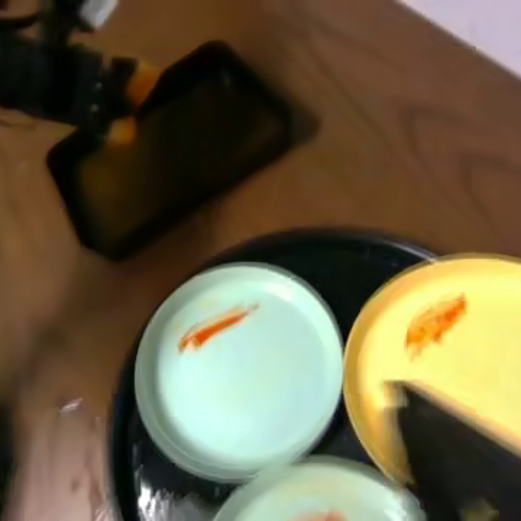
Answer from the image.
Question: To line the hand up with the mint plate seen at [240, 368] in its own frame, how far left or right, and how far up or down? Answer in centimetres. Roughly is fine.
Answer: right by 4 cm; down by 19 cm

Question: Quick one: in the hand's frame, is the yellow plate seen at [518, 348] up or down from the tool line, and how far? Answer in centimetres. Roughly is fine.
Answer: down by 12 cm

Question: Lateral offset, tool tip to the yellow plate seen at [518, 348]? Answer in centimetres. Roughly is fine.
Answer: right by 23 cm

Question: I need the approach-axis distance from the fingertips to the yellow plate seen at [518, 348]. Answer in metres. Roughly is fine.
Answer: 0.20 m

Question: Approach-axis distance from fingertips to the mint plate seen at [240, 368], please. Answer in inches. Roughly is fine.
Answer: 11 in

